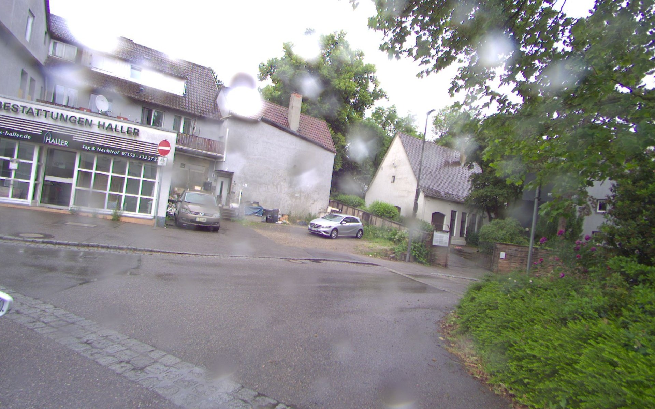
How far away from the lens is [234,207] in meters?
24.2

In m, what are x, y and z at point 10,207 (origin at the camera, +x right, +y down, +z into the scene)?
(-10.99, -0.19, 11.62)

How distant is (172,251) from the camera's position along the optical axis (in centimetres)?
909

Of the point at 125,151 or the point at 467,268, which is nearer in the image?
the point at 125,151

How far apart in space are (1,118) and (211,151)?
1230cm

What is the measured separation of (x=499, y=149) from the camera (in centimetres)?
605

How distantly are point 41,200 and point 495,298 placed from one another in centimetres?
1519

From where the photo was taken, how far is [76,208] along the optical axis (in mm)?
12363

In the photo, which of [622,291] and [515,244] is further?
[515,244]

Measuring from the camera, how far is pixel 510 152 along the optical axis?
23.6 ft

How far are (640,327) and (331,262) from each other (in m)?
10.5

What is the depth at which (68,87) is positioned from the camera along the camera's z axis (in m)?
20.4

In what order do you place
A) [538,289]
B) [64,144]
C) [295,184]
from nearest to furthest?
[538,289]
[64,144]
[295,184]

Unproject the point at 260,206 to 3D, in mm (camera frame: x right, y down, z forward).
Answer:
(-5254, -566, 25969)

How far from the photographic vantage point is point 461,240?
32.7 meters

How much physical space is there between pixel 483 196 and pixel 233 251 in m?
23.5

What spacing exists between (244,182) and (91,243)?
57.7 ft

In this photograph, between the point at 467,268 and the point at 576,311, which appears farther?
the point at 467,268

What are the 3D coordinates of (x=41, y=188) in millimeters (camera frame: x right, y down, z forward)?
(-10647, -890, 12448)

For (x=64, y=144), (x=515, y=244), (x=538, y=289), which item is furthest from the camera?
(x=515, y=244)

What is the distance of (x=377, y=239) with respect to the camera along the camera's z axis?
21.4 m

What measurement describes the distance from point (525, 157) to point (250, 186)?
809 inches

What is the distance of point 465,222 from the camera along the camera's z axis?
109 ft
